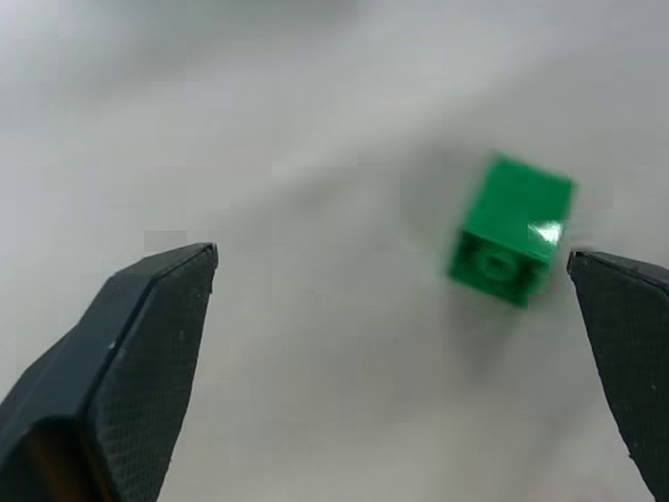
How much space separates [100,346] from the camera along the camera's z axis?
64 millimetres

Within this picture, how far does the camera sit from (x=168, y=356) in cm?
7.8

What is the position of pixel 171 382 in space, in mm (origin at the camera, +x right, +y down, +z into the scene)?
(-24, 19, 79)

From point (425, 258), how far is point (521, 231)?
0.03m

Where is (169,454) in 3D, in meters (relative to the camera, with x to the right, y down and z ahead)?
(-0.024, 0.030, 0.078)

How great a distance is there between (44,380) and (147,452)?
1.7 centimetres

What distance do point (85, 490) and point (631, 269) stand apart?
83mm

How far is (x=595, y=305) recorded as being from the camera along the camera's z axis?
93mm

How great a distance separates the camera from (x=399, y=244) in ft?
0.59

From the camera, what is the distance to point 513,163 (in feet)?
0.61

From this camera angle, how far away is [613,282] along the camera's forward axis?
86 mm

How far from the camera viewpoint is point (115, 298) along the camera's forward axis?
0.236 ft

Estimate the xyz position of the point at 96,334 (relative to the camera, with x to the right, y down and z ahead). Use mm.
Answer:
(-29, 10, 66)

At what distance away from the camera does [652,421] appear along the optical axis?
74mm

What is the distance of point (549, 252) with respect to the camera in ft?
0.54
